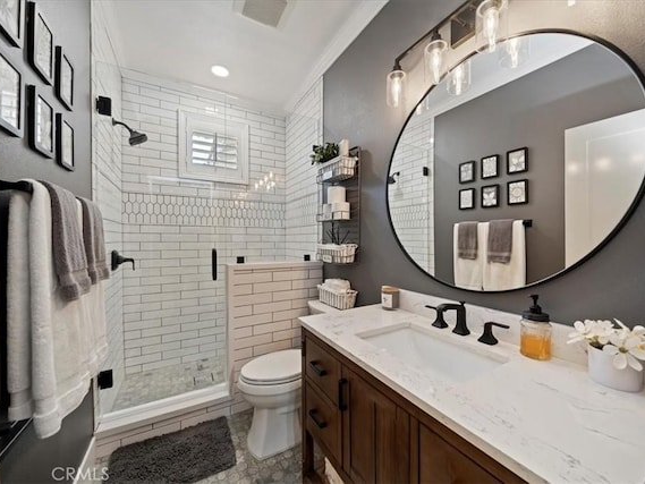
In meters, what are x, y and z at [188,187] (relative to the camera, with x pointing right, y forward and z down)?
(-1.23, 2.50, -0.50)

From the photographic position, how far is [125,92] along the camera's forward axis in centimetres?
249

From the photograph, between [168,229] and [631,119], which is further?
[168,229]

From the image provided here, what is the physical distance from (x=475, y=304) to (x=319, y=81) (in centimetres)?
232

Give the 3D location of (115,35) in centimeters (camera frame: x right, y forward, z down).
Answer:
(-160, 212, -160)

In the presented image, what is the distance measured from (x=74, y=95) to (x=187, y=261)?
1.49 metres

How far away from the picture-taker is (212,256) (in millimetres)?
2508

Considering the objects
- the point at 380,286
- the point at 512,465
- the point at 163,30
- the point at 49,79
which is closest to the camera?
the point at 512,465

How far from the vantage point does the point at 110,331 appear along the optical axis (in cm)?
197

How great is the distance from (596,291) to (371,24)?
6.57 feet

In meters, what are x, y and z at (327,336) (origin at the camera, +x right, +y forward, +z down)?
(0.02, 1.15, 0.41)

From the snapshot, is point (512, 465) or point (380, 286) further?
point (380, 286)

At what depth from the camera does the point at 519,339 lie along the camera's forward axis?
1.01 metres

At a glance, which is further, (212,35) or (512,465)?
(212,35)

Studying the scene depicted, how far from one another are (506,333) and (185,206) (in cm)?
253

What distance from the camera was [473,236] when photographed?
121cm

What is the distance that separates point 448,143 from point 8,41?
1.65m

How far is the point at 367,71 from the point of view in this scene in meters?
1.87

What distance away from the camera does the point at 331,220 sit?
2.08 metres

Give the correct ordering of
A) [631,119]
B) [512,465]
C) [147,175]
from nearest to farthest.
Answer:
[512,465]
[631,119]
[147,175]

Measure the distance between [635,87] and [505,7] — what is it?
58 cm

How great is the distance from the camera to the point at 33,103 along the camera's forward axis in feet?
3.15

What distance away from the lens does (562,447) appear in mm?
516
